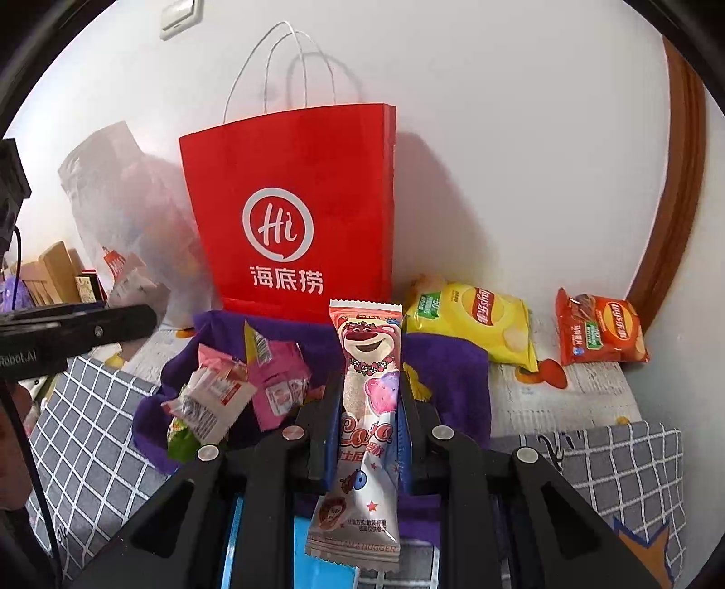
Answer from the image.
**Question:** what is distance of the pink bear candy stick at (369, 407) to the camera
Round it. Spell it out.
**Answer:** Four inches.

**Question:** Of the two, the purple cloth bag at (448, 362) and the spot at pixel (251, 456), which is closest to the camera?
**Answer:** The spot at pixel (251, 456).

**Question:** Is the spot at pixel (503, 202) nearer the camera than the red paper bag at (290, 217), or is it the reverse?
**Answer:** The red paper bag at (290, 217).

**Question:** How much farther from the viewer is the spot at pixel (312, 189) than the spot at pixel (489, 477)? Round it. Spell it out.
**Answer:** Seven inches.

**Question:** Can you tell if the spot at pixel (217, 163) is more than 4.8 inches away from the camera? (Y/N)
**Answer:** Y.

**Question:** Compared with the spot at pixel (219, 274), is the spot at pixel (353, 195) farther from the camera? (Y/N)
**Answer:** N.

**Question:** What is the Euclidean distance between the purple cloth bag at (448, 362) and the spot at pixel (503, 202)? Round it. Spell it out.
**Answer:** Nine inches.

